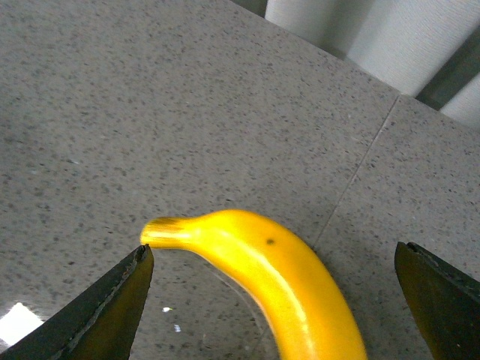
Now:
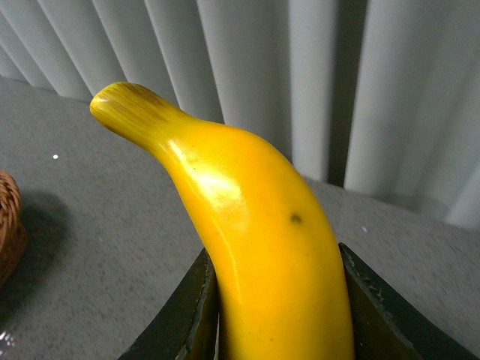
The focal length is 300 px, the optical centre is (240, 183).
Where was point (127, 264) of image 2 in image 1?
[97, 192]
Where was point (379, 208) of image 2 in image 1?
out of view
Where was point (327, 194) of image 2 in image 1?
[423, 112]
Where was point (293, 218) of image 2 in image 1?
moved
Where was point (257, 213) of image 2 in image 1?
moved
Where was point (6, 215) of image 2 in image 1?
out of view
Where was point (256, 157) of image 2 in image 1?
moved
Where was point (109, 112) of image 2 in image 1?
moved
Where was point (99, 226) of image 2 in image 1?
[33, 112]
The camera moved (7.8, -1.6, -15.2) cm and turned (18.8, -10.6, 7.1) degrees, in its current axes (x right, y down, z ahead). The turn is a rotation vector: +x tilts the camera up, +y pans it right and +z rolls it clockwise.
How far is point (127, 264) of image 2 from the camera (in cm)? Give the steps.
In image 1: (97, 192)
Lens distortion: small
Corrected for the turn = (97, 192) rotated by (-18.8, 10.6, -7.1) degrees = (161, 306)
Shift in y = 306 - 264 = 42 px
Pixels from centre = 306 - 183 = 123 px
Depth = (focal length * move down - pixels from centre * move ahead) / shift = (300 * (-1.6) - 123 * (-15.2)) / 42 = (-480 - (-1869.6)) / 42 = 1389.6 / 42 = 33.1 cm
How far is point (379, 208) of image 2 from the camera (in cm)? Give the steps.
In image 1: out of view, so can't triangulate
Depth ≈ 34.2 cm
